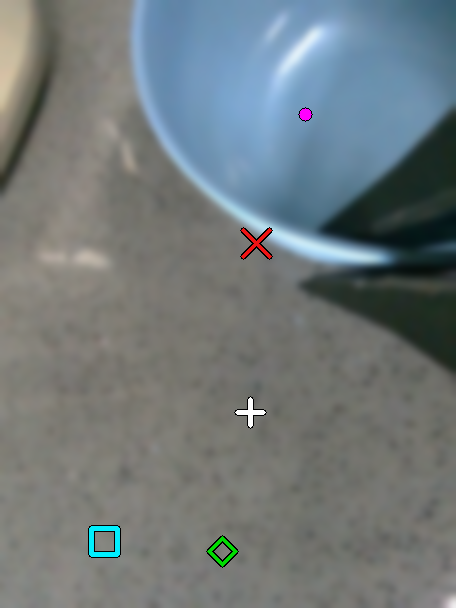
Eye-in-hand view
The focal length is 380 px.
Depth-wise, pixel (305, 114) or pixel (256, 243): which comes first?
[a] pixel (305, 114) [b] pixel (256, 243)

a

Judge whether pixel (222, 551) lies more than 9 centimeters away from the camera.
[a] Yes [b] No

a

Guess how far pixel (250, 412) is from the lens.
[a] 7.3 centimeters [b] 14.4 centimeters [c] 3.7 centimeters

b

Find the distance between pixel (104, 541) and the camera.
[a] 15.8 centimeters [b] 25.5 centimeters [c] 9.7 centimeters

a

